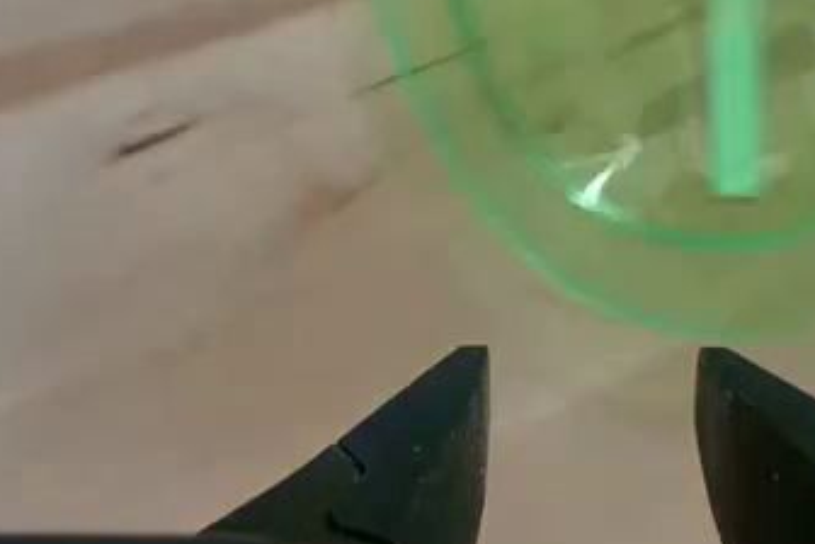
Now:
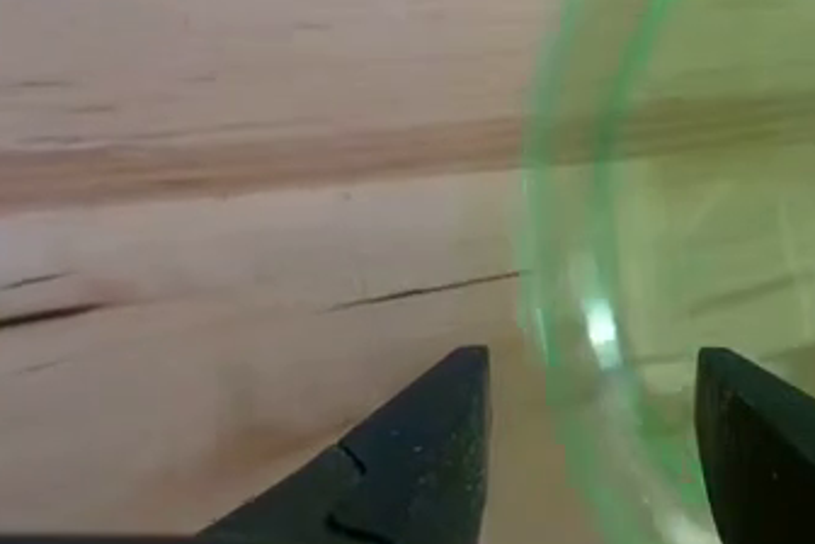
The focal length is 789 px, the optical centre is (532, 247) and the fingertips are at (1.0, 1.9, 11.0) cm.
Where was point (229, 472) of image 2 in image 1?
[310, 220]
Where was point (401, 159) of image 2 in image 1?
out of view
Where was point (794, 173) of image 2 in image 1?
out of view
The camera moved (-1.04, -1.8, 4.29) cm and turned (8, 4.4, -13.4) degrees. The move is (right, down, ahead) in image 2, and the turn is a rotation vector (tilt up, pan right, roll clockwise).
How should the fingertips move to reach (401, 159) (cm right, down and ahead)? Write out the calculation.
Same point in image 1: out of view, so can't triangulate
Estimated depth ≈ 10.2 cm
Right of the camera = (x - centre x) × depth / focal length = (401 - 532) × 10.2 / 789 = -1.7 cm
Down from the camera = (y - centre y) × depth / focal length = (159 - 247) × 10.2 / 789 = -1.1 cm
From the fingertips = (right, down, depth) - fingertips = (-1.7, -1.1, 10.2) - (1.0, 1.9, 11.0) = (-2.7, -3.0, -0.8) cm
If I closed now, would that point be between the fingertips? no
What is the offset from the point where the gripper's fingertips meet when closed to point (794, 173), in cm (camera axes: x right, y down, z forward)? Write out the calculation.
Same point in image 1: out of view, so can't triangulate
Estimated depth ≈ 12.9 cm
Right of the camera = (x - centre x) × depth / focal length = (794 - 532) × 12.9 / 789 = 4.3 cm
Down from the camera = (y - centre y) × depth / focal length = (173 - 247) × 12.9 / 789 = -1.2 cm
From the fingertips = (right, down, depth) - fingertips = (4.3, -1.2, 12.9) - (1.0, 1.9, 11.0) = (3.3, -3.1, 1.9) cm
If I closed now, would that point be between the fingertips? no
